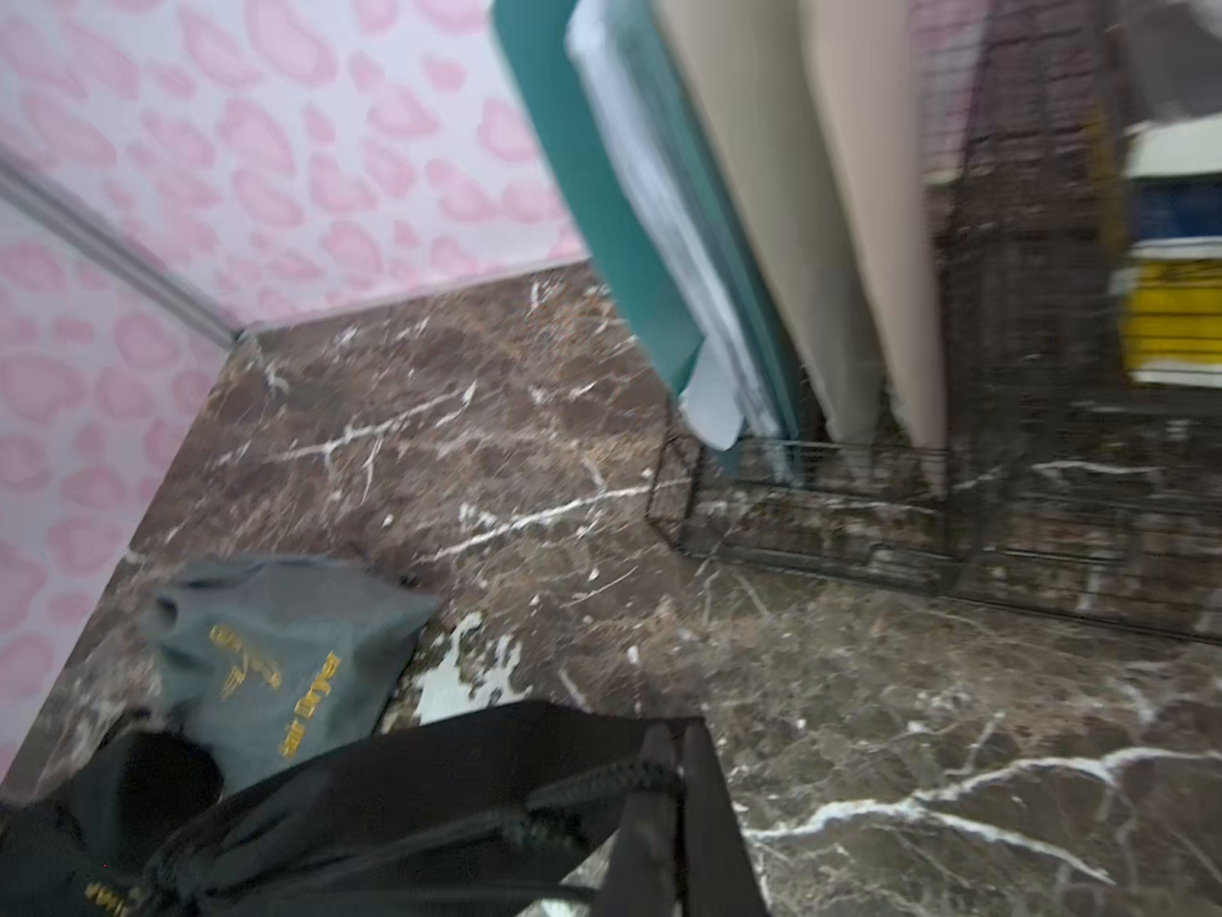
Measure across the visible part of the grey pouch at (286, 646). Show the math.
Real size ≈ 22.5 cm
Endpoints: (161, 699), (414, 593)
Apparent size = √((414 - 161)² + (699 - 593)²) = 274 px
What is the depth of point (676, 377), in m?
0.315
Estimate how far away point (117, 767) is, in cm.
34.9
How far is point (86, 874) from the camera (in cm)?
33.9
